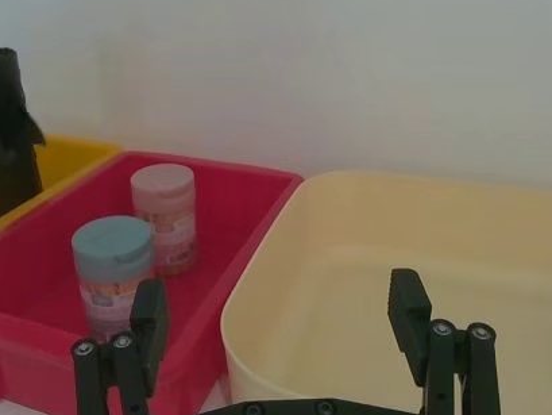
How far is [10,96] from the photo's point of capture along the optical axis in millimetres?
284

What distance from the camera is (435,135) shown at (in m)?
0.456

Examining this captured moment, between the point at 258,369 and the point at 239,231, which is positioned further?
the point at 239,231

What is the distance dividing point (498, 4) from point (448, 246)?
190 millimetres

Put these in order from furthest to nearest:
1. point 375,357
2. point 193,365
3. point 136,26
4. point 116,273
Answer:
1. point 136,26
2. point 375,357
3. point 116,273
4. point 193,365

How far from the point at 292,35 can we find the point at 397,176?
153 mm

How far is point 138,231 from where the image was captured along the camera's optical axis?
337 millimetres

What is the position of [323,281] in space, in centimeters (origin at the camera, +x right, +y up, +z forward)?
(3.7, -5.9, 42.9)

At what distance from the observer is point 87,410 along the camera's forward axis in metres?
0.134

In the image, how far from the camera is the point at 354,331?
0.383 m

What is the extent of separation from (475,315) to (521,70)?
0.189m

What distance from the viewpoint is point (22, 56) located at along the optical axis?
55.6cm

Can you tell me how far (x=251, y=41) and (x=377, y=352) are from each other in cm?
28.5

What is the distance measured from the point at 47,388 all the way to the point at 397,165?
0.331m

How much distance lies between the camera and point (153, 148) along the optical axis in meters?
0.555

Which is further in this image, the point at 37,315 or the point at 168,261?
the point at 168,261

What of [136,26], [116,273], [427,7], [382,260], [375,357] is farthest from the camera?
[136,26]

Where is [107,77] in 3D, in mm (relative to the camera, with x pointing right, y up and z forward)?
(-174, 134, 536)

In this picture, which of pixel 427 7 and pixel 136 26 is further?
pixel 136 26

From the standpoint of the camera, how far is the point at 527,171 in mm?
443

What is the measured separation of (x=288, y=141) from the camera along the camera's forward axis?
0.505m

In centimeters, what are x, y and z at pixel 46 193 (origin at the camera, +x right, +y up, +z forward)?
(-18.0, 1.1, 40.9)

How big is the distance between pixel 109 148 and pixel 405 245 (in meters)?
0.284
